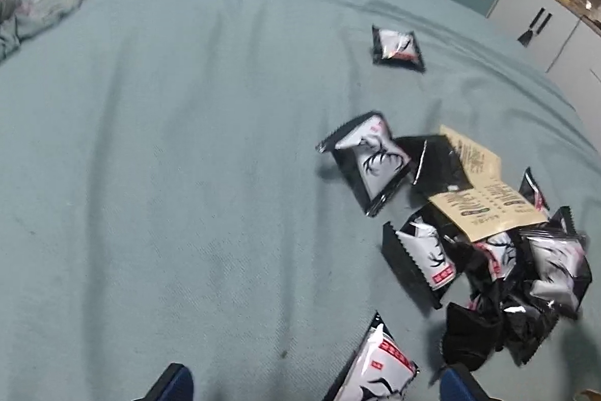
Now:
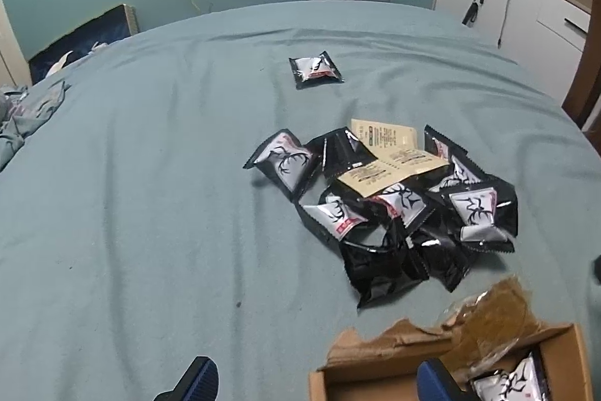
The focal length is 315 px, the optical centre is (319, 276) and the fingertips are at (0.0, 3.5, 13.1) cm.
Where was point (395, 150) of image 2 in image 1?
[487, 180]
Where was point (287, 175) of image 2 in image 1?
[373, 176]
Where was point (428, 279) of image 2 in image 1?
[501, 350]
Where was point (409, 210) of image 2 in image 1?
[505, 267]
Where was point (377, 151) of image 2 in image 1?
[470, 176]
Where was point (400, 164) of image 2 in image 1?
[503, 206]
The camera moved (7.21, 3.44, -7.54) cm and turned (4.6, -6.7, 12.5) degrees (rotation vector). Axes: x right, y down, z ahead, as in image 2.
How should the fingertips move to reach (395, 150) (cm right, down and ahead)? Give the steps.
Same point in image 1: (487, 180)
Lens distortion: too large to triangulate
Estimated depth ≈ 29.8 cm
Right of the camera ≈ 7.8 cm
Down from the camera ≈ -13.0 cm
From the fingertips = (right, down, depth) − fingertips = (7.8, -13.0, 29.8) − (0.0, 3.5, 13.1) = (7.8, -16.5, 16.7) cm
If I closed now, would that point be between the fingertips? no
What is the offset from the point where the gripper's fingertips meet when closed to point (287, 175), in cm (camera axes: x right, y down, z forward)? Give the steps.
Same point in image 1: (373, 176)
Lens distortion: small
With the camera's turn undone = (373, 176) rotated by (-4.6, 6.7, -12.5) degrees = (389, 188)
Disparity in x = 389 − 287 = 102 px
Pixels from centre = 389 − 319 = 70 px
Depth = (focal length × move right − pixels from centre × move ahead) ÷ disparity = (315 × 7.21 − 70 × (-7.54)) ÷ 102 = (2271.15 − (-527.8)) ÷ 102 = 2798.95 ÷ 102 = 27.4 cm
Right of the camera ≈ -2.9 cm
Down from the camera ≈ -9.3 cm
From the fingertips = (right, down, depth) − fingertips = (-2.9, -9.3, 27.4) − (0.0, 3.5, 13.1) = (-2.9, -12.8, 14.3) cm
If I closed now, would that point be between the fingertips? no
